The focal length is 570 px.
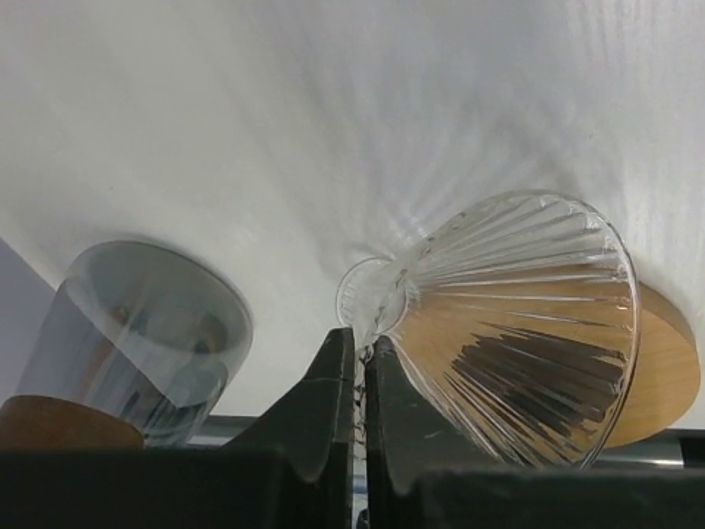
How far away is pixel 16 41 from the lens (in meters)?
0.185

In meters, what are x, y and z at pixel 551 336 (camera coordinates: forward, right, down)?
(0.181, 0.063, 0.023)

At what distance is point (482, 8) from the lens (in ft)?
0.471

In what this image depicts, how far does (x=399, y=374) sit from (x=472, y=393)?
8.6 centimetres

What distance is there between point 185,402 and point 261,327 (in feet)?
0.173

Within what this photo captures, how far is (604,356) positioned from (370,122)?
4.08 inches

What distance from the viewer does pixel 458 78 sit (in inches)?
6.27

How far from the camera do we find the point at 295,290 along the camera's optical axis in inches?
9.83

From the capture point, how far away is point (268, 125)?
0.187 meters

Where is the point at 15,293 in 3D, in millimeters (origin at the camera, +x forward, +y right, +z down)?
(322, -190, 17)

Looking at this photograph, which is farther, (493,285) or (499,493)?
(493,285)

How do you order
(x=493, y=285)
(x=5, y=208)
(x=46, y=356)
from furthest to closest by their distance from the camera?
(x=5, y=208), (x=46, y=356), (x=493, y=285)

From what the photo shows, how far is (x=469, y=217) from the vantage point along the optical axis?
0.607 ft

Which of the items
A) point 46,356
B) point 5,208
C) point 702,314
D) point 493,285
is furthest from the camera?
point 5,208

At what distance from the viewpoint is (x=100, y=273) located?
0.246 metres

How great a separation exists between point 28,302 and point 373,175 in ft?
0.781

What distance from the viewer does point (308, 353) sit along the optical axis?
0.285m

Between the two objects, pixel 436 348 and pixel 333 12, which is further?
pixel 436 348

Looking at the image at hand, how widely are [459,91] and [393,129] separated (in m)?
0.024

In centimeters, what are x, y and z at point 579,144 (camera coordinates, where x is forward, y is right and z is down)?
(16.5, 6.6, -3.5)

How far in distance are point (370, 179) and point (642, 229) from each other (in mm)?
89

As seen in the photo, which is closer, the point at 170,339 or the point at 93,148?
the point at 93,148

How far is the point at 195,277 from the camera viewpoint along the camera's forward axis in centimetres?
25.0
